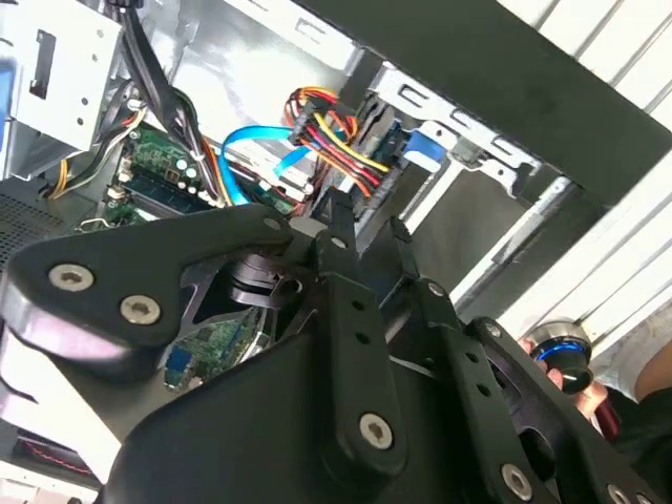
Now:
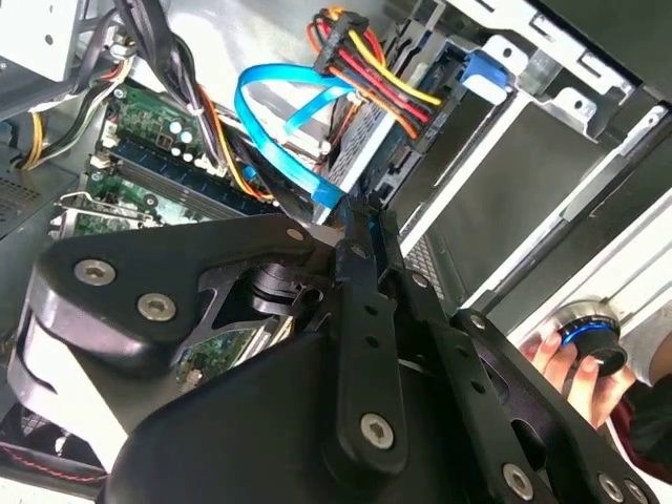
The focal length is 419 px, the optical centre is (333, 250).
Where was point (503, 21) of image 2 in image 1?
[429, 114]
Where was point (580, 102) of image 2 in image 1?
[501, 170]
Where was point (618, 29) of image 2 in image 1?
[518, 123]
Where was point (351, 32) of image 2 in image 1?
[315, 114]
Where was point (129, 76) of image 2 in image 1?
[143, 120]
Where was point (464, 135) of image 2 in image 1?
[411, 193]
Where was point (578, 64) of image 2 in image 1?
[492, 145]
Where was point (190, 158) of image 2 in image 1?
[194, 190]
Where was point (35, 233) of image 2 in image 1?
hidden
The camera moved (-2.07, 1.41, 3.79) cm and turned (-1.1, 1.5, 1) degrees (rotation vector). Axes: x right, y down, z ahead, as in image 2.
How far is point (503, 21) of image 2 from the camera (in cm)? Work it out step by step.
Same point in image 1: (429, 114)
Lens distortion: small
Corrected for the turn = (429, 114) rotated by (1.1, -1.5, -1) degrees = (416, 104)
Shift in x = 416 - 503 = -87 px
Pixels from centre = 416 - 333 = 83 px
Depth = (focal length · move right - pixels from centre · move ahead) / shift = (419 · (-2.07) - 83 · 3.79) / (-87) = (-867.33 - 314.57) / (-87) = -1181.9 / (-87) = 13.6 cm
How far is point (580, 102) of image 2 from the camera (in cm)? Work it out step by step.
Same point in image 1: (501, 170)
Lens distortion: small
Corrected for the turn = (501, 170) rotated by (1.1, -1.5, -1) degrees = (488, 160)
Shift in x = 488 - 580 = -92 px
Pixels from centre = 488 - 333 = 155 px
Depth = (focal length · move right - pixels from centre · move ahead) / shift = (419 · (-2.07) - 155 · 3.79) / (-92) = (-867.33 - 587.45) / (-92) = -1454.78 / (-92) = 15.8 cm
